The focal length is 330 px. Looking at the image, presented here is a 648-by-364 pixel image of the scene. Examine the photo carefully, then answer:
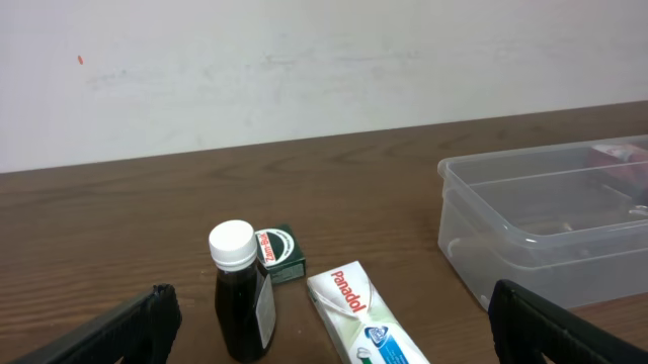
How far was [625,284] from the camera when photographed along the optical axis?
0.28 meters

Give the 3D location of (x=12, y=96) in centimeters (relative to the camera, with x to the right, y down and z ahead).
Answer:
(-47.3, -13.0, 49.0)

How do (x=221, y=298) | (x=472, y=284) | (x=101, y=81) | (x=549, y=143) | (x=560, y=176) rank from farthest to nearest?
1. (x=549, y=143)
2. (x=101, y=81)
3. (x=560, y=176)
4. (x=472, y=284)
5. (x=221, y=298)

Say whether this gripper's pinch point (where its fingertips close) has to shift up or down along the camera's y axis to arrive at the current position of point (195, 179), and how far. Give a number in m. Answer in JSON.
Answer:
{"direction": "up", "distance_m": 0.039}

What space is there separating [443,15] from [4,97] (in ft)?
2.34

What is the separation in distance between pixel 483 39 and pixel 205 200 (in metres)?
0.57

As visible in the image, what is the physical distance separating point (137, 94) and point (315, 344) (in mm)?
482

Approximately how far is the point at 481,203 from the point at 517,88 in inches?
21.27

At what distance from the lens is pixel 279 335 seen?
271 mm

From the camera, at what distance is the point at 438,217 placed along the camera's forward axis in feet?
1.33

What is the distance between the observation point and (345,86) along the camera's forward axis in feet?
1.95

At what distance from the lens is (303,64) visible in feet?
1.84

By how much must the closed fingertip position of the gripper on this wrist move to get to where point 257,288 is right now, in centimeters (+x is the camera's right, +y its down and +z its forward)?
(-4.7, 3.9, 13.1)

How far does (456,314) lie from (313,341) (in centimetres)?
12.5

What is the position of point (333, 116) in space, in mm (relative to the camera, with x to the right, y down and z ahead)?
(12, -124, 618)

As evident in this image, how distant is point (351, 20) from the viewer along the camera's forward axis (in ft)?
1.79

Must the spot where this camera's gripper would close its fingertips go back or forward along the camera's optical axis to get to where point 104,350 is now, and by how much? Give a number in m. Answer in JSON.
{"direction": "back", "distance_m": 0.030}

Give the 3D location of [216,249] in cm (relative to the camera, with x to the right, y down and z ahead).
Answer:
(-6.8, 4.1, 20.2)

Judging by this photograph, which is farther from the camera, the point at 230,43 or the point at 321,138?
the point at 321,138

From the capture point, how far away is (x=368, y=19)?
21.62 inches

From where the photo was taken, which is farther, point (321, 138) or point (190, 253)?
point (321, 138)

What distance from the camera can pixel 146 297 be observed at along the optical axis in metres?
0.08

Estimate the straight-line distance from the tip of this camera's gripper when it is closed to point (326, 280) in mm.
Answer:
196

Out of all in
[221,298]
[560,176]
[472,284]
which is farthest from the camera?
[560,176]

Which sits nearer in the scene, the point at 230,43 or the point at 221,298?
the point at 221,298

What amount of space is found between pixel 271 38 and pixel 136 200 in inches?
12.65

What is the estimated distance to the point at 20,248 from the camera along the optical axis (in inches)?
14.68
